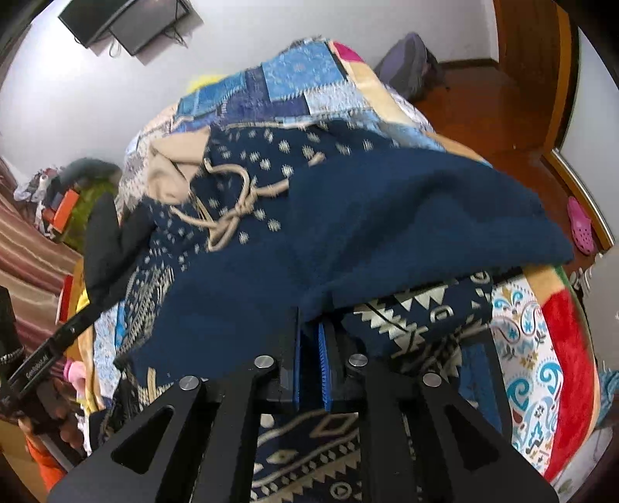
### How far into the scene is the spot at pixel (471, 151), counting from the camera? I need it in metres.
Depth: 0.205 m.

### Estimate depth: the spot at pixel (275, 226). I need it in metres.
0.192 m.

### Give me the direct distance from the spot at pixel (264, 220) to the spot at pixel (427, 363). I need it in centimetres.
Somewhere around 16.1 cm.

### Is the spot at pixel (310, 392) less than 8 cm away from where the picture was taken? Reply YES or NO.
NO

